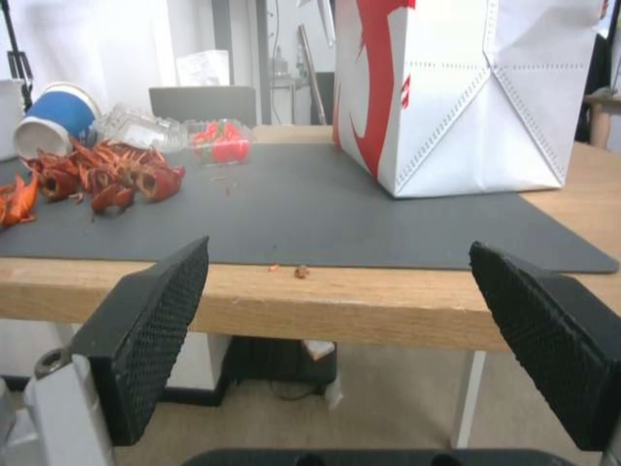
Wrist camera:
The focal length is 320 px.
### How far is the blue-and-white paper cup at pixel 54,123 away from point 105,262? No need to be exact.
Around 12 inches, point to point.

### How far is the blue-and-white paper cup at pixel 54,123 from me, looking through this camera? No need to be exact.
Estimated at 16 inches.

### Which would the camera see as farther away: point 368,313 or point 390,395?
Point 390,395, I'd say.

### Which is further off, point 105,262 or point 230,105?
Point 230,105, it's more distant.

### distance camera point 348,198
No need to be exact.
Around 13 inches.

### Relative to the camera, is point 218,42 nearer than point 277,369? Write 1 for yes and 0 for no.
1

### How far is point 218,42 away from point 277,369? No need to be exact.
34 inches or so.

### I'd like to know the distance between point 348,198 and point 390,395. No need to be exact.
Looks like 40 inches.

